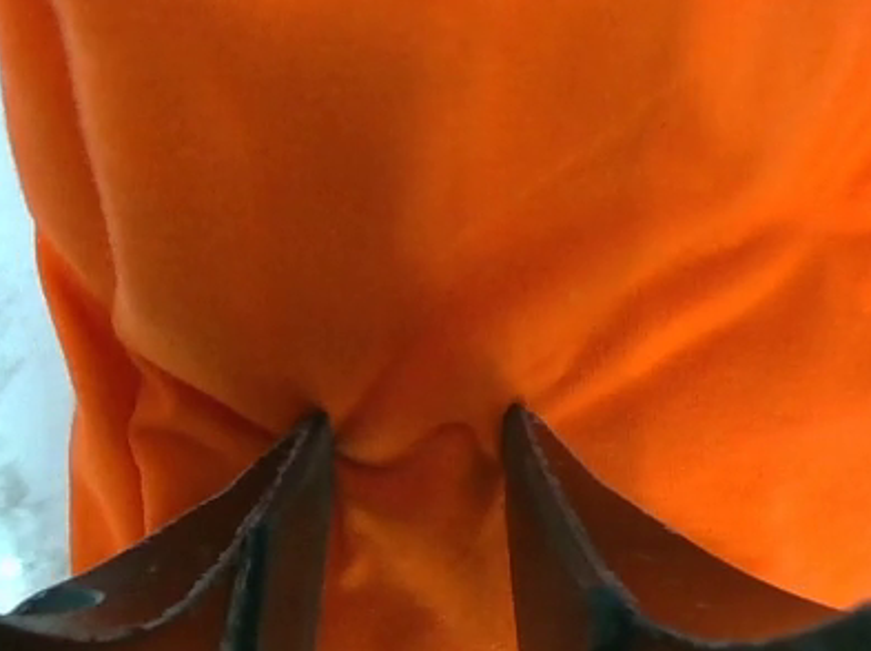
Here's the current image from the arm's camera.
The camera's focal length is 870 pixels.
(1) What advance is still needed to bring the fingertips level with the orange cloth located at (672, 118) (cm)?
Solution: 3.0 centimeters
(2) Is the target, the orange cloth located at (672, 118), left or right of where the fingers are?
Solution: right
